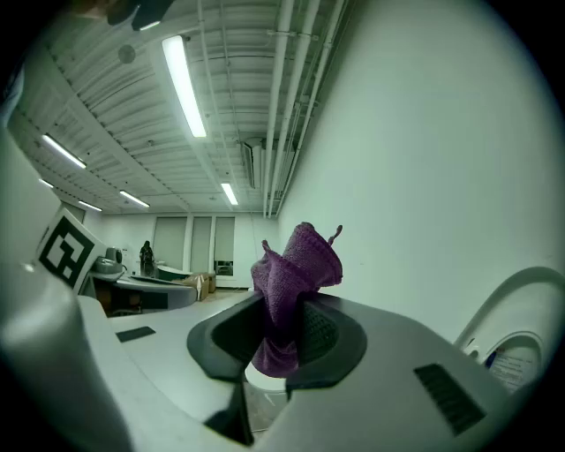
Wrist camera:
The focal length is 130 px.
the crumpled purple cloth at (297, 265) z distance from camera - 0.1 metres
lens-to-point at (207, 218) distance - 4.5 metres
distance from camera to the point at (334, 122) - 0.9 metres
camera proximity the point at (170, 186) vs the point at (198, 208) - The point at (170, 186)
